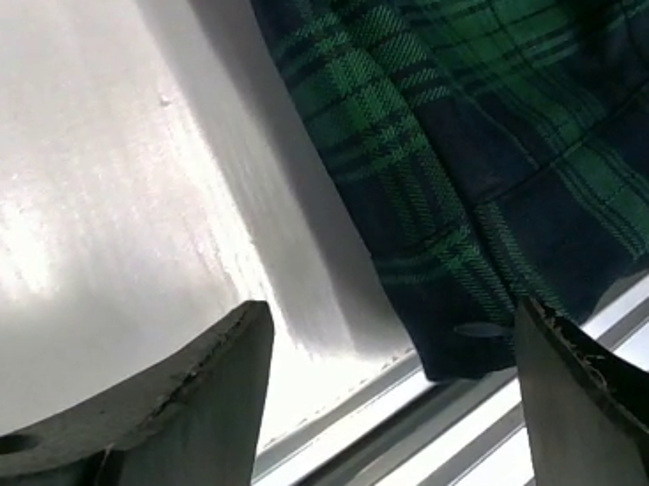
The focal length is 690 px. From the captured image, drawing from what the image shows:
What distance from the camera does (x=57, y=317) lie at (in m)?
0.182

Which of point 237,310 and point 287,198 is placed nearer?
point 237,310

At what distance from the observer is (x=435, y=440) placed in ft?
0.780

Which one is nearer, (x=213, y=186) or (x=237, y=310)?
(x=237, y=310)

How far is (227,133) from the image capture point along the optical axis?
0.661ft

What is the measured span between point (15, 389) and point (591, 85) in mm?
197

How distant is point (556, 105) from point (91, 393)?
0.160m

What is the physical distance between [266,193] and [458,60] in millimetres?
70

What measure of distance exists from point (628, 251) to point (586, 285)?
21 mm

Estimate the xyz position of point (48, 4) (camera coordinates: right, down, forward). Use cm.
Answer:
(-6.8, -5.9, 17.8)

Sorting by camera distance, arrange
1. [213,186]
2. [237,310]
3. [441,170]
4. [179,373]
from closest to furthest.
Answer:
[179,373] < [237,310] < [441,170] < [213,186]

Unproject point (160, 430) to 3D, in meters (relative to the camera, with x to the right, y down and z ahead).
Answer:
(-0.019, 0.022, 0.085)

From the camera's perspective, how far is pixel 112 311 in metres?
0.188

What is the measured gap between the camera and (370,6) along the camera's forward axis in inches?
6.78

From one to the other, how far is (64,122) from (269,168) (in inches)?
2.22

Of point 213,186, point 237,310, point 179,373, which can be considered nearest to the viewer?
point 179,373

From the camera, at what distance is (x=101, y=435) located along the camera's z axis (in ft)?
0.271

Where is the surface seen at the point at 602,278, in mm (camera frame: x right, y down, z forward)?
(74, 9, 178)

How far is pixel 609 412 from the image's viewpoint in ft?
0.276

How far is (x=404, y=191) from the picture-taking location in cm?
16.8

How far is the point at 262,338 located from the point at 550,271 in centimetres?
7.6

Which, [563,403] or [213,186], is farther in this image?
[213,186]

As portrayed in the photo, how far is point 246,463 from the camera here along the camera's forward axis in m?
0.130
